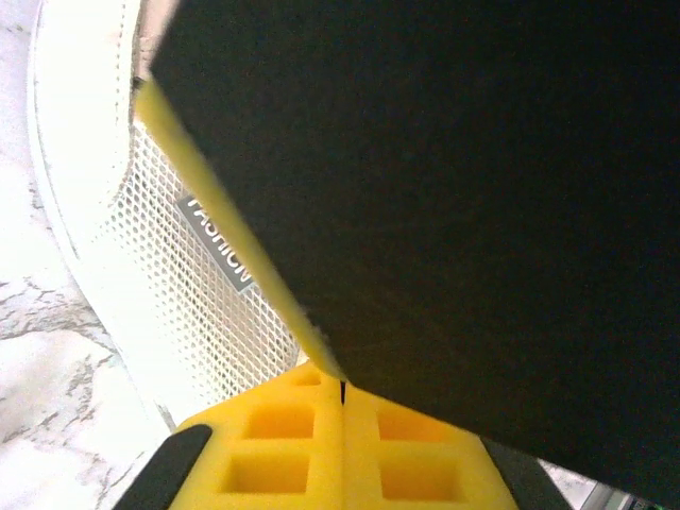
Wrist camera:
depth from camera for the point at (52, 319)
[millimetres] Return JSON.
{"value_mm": 119}
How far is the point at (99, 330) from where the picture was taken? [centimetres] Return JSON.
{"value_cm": 12.6}
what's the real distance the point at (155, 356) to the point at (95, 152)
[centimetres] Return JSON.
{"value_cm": 5.3}
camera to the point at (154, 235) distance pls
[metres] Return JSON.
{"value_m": 0.098}
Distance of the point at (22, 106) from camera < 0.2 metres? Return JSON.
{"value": true}
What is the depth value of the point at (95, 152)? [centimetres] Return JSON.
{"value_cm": 9.7}
